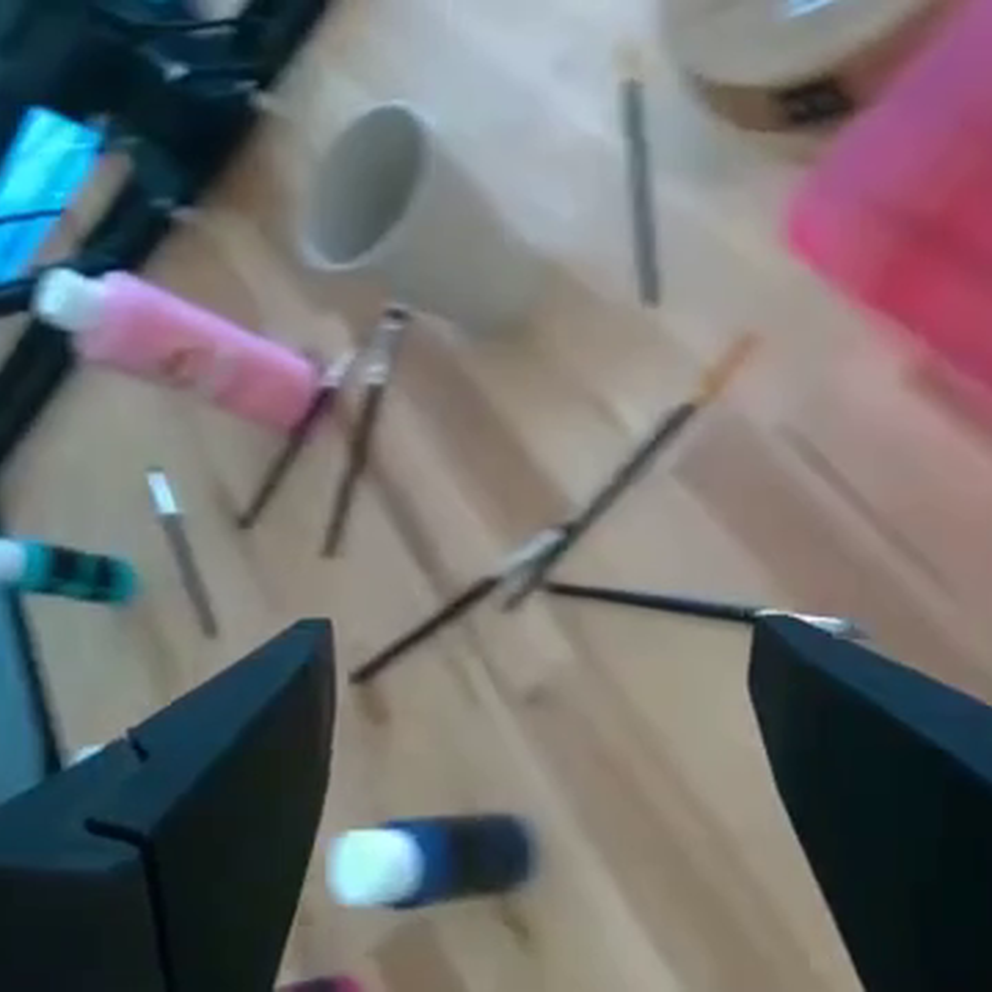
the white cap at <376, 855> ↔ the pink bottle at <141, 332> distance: 29.0 cm
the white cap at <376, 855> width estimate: 3.5 cm
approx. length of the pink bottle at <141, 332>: 16.1 cm
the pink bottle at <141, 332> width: 4.3 cm
